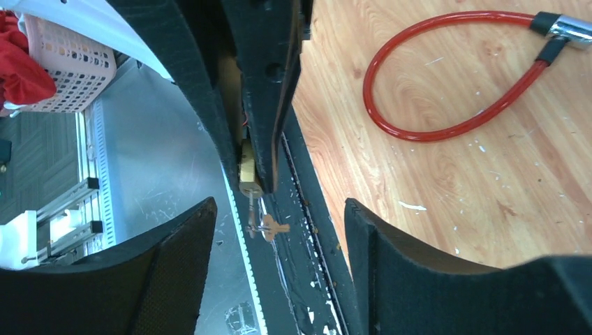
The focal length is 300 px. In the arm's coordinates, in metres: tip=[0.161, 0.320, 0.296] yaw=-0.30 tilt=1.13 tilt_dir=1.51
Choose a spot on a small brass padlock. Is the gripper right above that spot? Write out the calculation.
Small brass padlock: pixel (249, 176)
Where the gripper would land: (388, 220)
Gap right in the image: about -0.017 m
Gap up in the image: about 0.016 m
Image right, in the arm's axes = (cos(yaw), sin(yaw)) = (cos(-0.30), sin(-0.30)) = (0.955, -0.296)
Image up, in the arm's axes = (-sin(yaw), cos(yaw)) = (0.296, 0.955)
Move = gap right * image right + gap up * image up = -0.017 * (0.955, -0.296) + 0.016 * (0.296, 0.955) = (-0.011, 0.020) m
New position = tip + move = (0.161, 0.320) + (-0.011, 0.020) = (0.150, 0.340) m
Distance to move = sqrt((-0.011)^2 + 0.020^2) = 0.023 m
Lined up (within 0.02 m)? 0.023 >= 0.02, so no
